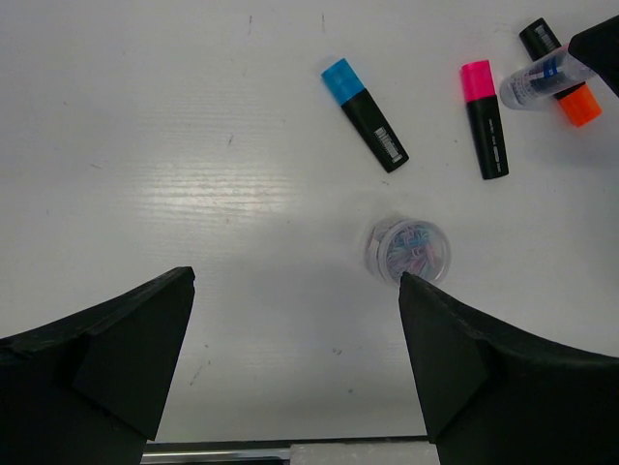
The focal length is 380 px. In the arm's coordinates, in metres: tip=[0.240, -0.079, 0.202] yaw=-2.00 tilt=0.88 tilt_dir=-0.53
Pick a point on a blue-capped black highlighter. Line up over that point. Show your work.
Blue-capped black highlighter: at (351, 94)
Where the gripper would land: (278, 253)
Error right in the image ≈ 0.061 m
Error up in the image ≈ 0.137 m
Image right, in the arm's axes = (cos(yaw), sin(yaw)) = (cos(-2.00), sin(-2.00)) = (-0.416, -0.909)
Image up, in the arm's axes = (-sin(yaw), cos(yaw)) = (0.909, -0.416)
Move = error right * image right + error up * image up = 0.061 * (-0.416, -0.909) + 0.137 * (0.909, -0.416) = (0.099, -0.112) m
Goal = tip + move = (0.240, -0.079) + (0.099, -0.112) = (0.339, -0.191) m
Distance to move = sqrt(0.099^2 + (-0.112)^2) = 0.149 m
Lined up before the move (within 0.02 m)? 0.149 >= 0.02, so no
